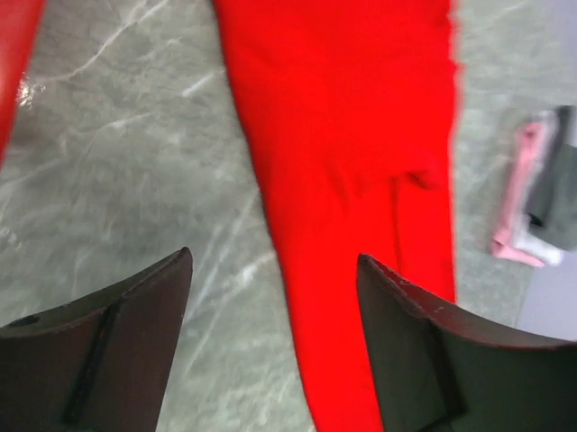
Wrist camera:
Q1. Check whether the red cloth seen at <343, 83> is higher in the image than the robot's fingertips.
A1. Yep

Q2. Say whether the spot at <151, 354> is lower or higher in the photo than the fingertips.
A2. Lower

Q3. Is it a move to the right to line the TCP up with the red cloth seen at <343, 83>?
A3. Yep

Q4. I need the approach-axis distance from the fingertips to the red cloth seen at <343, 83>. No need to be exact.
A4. 17 cm

